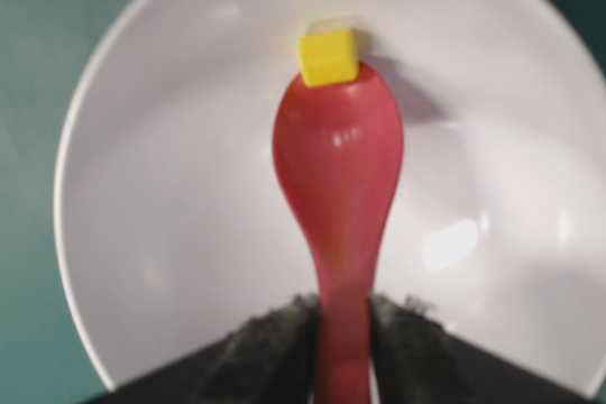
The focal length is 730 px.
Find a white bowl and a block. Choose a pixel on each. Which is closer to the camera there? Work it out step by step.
White bowl: pixel (514, 229), depth ≈ 21.9 cm
Block: pixel (328, 53), depth ≈ 18.5 cm
Comparison: 18.5 < 21.9
Closer: block
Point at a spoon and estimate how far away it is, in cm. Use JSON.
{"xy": [348, 117], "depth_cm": 18.1}
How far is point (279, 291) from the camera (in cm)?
23.8
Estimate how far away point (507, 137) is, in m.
0.21
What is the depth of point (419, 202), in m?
0.23
